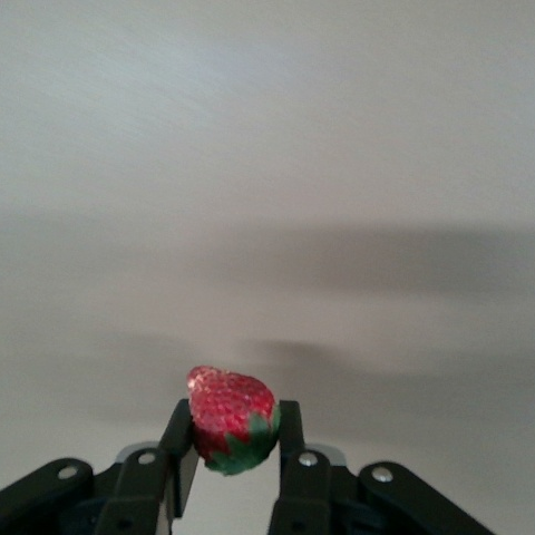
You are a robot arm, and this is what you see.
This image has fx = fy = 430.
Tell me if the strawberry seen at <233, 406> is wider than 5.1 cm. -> no
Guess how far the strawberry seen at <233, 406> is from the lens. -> 13.6 cm
